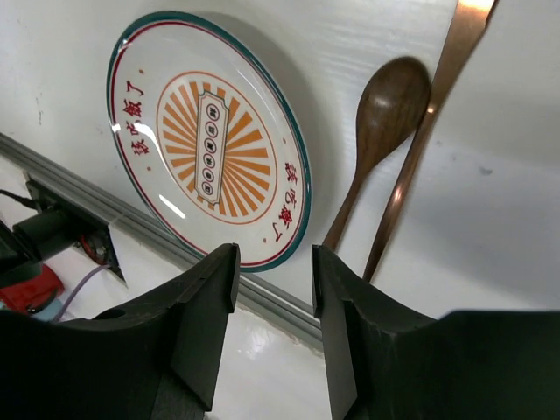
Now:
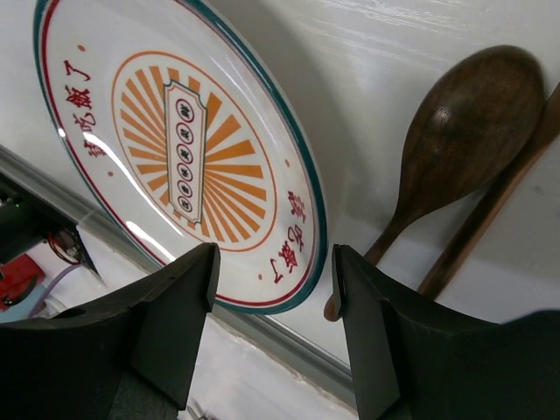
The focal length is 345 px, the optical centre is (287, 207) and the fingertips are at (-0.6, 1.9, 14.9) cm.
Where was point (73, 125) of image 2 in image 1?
[125, 130]
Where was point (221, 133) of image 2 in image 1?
[238, 126]
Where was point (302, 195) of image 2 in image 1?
[294, 163]
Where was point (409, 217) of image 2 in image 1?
[366, 166]
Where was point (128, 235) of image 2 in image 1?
[159, 221]
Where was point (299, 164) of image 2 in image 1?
[292, 139]
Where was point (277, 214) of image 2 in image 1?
[277, 184]
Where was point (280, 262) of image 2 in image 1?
[280, 223]
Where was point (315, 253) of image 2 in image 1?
[303, 207]
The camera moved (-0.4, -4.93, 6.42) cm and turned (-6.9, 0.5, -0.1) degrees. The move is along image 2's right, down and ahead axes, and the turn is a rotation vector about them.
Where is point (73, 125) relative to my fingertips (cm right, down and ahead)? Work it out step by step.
In image 1: (125, 130)
Lens distortion: small
With the camera's turn undone = (125, 130) rotated by (6.9, -0.5, 0.1) degrees = (116, 84)
Disparity in x = 116 - 73 = 43 px
Pixels from centre = 116 - 287 = -171 px
Depth = (focal length * move right - pixels from centre * move ahead) / disparity = (345 * (-0.4) - (-171) * 6.42) / 43 = (-138 - (-1097.82)) / 43 = 959.82 / 43 = 22.3 cm
Right of the camera ≈ -14.1 cm
Down from the camera ≈ -5.4 cm
From the fingertips = (right, down, depth) - fingertips = (-14.1, -5.4, 22.3) - (-0.6, 1.9, 14.9) = (-13.5, -7.3, 7.4) cm
Between the fingers? no
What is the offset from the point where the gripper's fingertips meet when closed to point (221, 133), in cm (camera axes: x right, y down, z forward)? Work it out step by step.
In image 1: (238, 126)
Lens distortion: small
With the camera's turn undone = (238, 126) rotated by (6.9, -0.5, 0.1) degrees = (233, 80)
Disparity in y = 80 - 133 = -53 px
Pixels from centre = 80 - 207 = -127 px
Depth = (focal length * move down - pixels from centre * move ahead) / disparity = (345 * (-4.93) - (-127) * 6.42) / (-53) = (-1700.85 - (-815.34)) / (-53) = -885.51 / (-53) = 16.7 cm
Right of the camera = (x - centre x) * depth / focal length = (221 - 287) * 16.7 / 345 = -3.2 cm
Down from the camera = (y - centre y) * depth / focal length = (133 - 207) * 16.7 / 345 = -3.6 cm
From the fingertips = (right, down, depth) - fingertips = (-3.2, -3.6, 16.7) - (-0.6, 1.9, 14.9) = (-2.6, -5.5, 1.8) cm
Between the fingers? no
